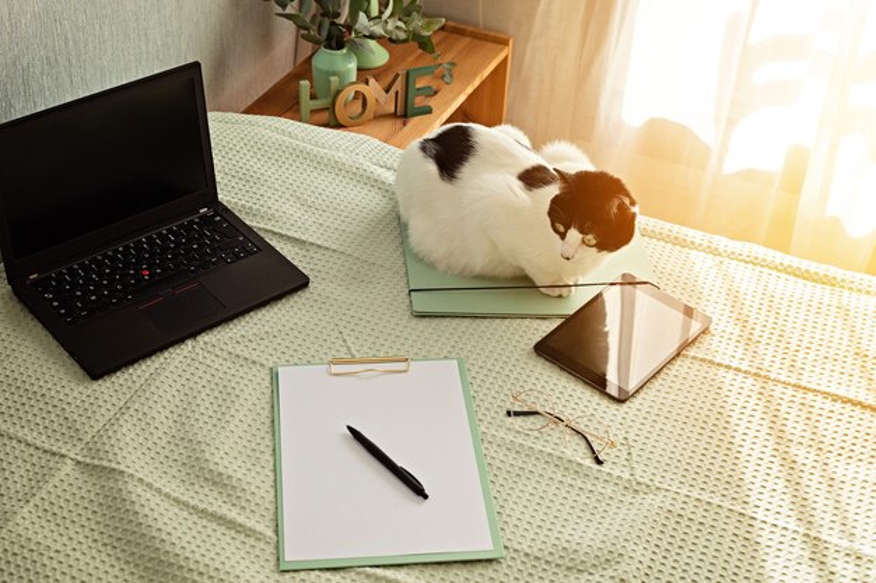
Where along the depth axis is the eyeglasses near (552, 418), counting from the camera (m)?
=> ~1.645 m
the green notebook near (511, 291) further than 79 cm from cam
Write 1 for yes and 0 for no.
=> 1
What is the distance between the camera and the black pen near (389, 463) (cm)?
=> ~156.9 cm
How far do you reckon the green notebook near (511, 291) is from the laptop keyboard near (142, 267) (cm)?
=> ~45.8 cm
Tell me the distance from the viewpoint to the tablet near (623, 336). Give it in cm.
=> ~176.3 cm
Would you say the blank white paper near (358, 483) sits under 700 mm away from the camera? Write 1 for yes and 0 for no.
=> 0
